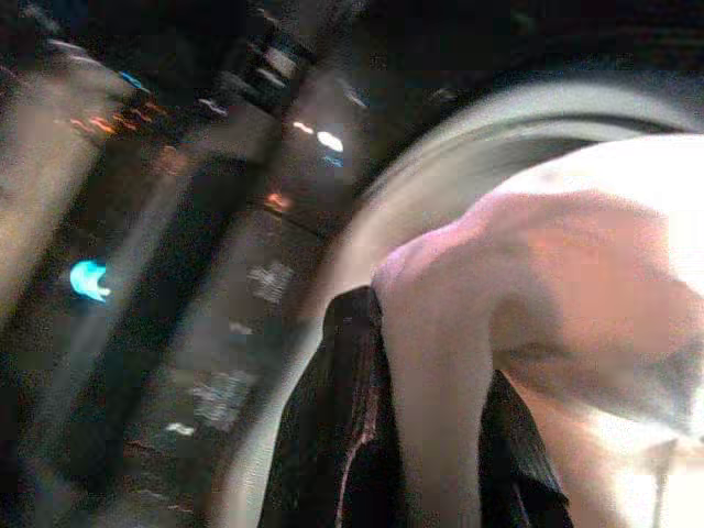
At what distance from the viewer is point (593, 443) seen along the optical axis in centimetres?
8.7

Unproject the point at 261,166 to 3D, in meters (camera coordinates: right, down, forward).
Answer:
(-0.075, -0.080, 0.347)

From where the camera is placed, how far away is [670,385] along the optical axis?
7.7cm

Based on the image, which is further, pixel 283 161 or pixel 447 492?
pixel 283 161

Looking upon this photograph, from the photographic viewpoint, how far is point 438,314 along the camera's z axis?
6.6 centimetres

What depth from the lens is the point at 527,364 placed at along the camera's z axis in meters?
0.078

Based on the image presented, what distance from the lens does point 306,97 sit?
34.2 cm

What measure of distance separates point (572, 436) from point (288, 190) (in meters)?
0.311

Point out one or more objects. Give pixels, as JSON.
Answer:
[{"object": "garment", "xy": [528, 265]}]

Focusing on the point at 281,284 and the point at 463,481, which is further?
the point at 281,284

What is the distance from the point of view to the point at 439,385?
0.200 ft

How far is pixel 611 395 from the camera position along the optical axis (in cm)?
8.2

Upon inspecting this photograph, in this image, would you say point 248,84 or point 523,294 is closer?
point 523,294

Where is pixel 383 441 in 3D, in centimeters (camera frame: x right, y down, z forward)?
(0.3, 2.2, 5.8)

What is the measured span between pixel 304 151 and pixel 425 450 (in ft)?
1.066

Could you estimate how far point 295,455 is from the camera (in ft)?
0.194

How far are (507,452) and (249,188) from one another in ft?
1.050
